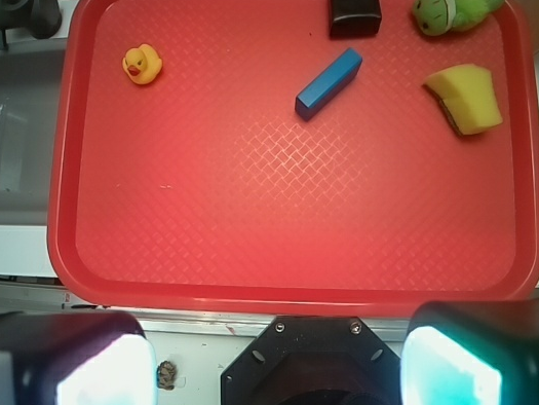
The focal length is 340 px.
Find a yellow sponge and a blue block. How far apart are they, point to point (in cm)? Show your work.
Yellow sponge: at (465, 98), depth: about 25.7 cm
Blue block: at (328, 83), depth: about 26.2 cm
Gap across the image: about 10.9 cm
Depth gap = 26.2 - 25.7 = 0.5 cm
Straight-line distance = sqrt(gap across the image^2 + depth gap^2) = sqrt(10.9^2 + 0.5^2) = 10.9 cm
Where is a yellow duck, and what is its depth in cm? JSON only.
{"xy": [143, 63], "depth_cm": 28.2}
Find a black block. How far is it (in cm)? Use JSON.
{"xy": [354, 4], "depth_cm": 27.5}
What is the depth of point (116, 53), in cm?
30.5
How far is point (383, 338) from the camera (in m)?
0.274
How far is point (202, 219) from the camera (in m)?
0.286
